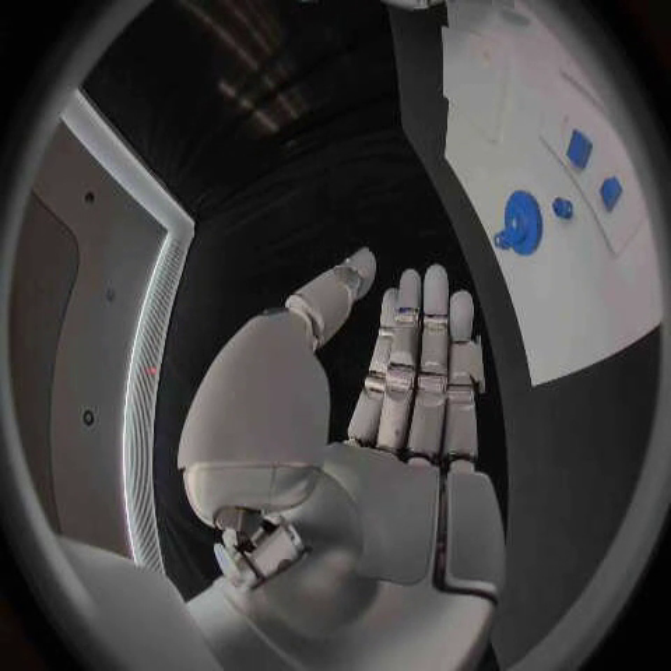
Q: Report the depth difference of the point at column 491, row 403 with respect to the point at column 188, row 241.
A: -1.027 m
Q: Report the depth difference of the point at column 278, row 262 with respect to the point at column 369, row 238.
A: 0.154 m
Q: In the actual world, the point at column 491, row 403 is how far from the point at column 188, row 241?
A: 2.089 m
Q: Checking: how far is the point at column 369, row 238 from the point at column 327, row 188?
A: 0.361 m
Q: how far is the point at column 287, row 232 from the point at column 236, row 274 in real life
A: 0.330 m
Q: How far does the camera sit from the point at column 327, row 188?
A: 0.800 m
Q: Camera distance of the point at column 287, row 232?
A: 0.820 m
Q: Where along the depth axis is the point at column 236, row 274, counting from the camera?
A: 0.900 m
